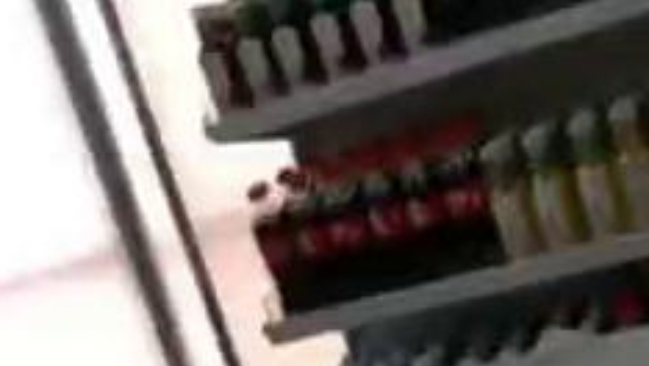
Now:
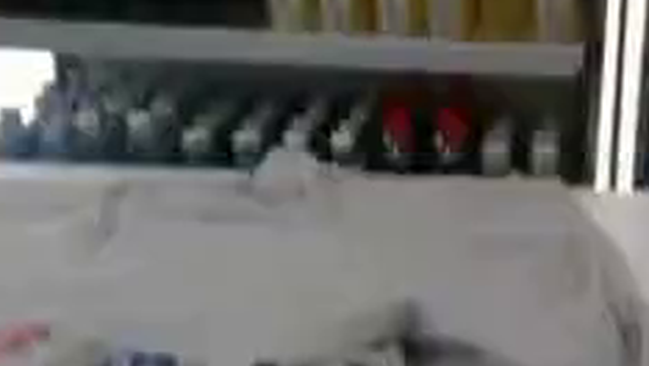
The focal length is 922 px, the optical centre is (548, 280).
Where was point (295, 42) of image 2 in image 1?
[529, 265]
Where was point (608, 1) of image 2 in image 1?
out of view
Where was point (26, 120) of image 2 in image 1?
out of view
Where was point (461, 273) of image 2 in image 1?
out of view
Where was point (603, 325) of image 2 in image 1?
out of view
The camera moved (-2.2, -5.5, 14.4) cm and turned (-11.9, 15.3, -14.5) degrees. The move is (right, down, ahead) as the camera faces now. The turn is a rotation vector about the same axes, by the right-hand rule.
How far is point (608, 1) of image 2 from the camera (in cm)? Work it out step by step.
Same point in image 1: out of view, so can't triangulate
Depth: about 111.6 cm
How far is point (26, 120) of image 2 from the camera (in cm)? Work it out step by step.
Same point in image 1: out of view, so can't triangulate
Depth: about 139.3 cm
